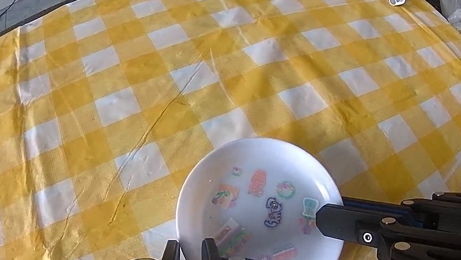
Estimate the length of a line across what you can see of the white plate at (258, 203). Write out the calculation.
Physical size ≈ 9.1 cm
Opposite edges: (175, 213), (342, 200)
Size in pixels = √((342 - 175)² + (213 - 200)²) = 168 px
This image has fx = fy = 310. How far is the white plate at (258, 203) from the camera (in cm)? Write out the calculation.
Depth = focal length · physical size / size in pixels = 310 · 9.1 / 168 = 16.8 cm
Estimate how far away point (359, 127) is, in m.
0.201
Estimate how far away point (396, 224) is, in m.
0.115
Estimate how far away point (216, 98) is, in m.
0.215
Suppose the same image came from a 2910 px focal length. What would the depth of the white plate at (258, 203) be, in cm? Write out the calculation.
Depth = focal length · physical size / size in pixels = 2910 · 9.1 / 168 = 157.6 cm
